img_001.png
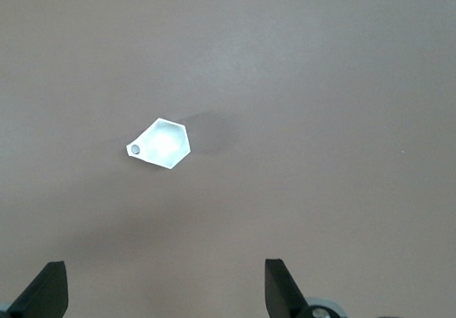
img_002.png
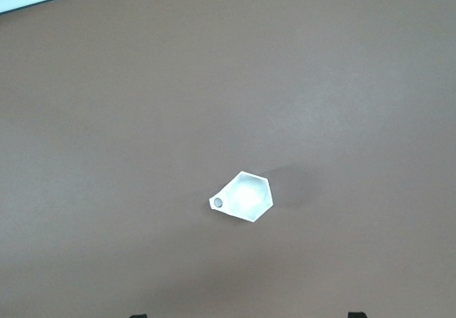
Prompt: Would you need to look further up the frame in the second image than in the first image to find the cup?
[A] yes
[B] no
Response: B

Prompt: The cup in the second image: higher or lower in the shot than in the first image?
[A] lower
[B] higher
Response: A

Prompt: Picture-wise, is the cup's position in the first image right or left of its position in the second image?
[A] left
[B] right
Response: A

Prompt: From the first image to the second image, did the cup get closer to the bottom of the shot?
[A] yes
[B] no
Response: A

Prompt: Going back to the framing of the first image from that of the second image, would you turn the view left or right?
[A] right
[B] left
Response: A

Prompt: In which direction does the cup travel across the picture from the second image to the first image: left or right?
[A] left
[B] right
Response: A

